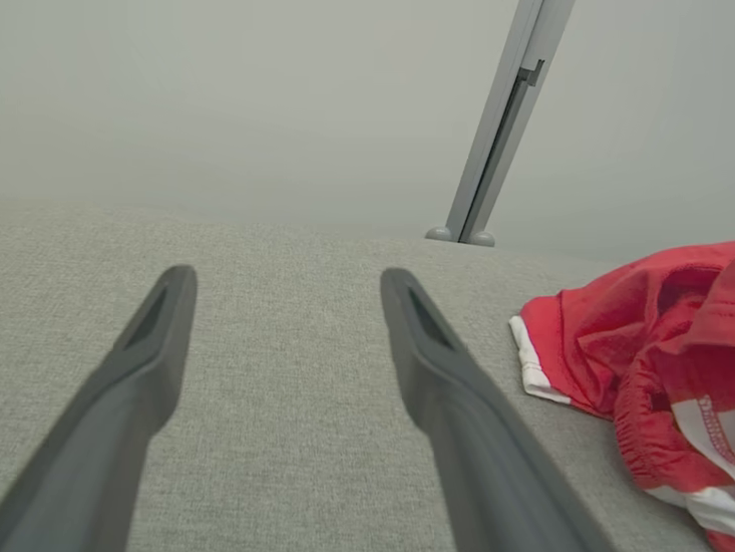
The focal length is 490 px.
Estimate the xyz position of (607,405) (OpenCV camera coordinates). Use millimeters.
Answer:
(134, 73, 297)

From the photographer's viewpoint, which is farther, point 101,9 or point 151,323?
point 101,9

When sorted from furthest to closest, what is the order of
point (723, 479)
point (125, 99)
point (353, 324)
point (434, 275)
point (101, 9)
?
point (125, 99) > point (101, 9) > point (434, 275) > point (353, 324) > point (723, 479)

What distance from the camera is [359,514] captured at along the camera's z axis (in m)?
0.22

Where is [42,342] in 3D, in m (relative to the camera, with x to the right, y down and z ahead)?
(-0.183, 0.038, 0.260)

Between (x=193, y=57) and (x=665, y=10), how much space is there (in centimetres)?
60.9

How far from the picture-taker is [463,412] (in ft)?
0.24

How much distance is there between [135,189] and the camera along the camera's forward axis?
701 millimetres

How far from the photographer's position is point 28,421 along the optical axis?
21.9 cm

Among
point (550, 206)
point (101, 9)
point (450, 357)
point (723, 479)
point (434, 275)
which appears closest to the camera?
point (450, 357)

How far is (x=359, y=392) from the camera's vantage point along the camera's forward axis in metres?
0.28

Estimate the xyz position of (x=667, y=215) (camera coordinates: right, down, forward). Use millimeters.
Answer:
(463, -96, 814)

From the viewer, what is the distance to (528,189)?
0.77 metres

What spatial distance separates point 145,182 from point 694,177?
2.693 ft

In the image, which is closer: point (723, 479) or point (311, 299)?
point (723, 479)

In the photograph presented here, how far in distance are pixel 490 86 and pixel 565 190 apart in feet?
0.67

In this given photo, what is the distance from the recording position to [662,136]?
0.74 metres

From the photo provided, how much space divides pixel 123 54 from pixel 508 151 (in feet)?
1.81

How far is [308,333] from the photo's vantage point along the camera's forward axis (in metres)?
0.31

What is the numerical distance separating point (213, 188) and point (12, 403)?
0.53m

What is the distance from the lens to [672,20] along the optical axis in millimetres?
652

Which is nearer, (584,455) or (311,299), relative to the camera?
(584,455)

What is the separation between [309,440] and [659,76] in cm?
70.6
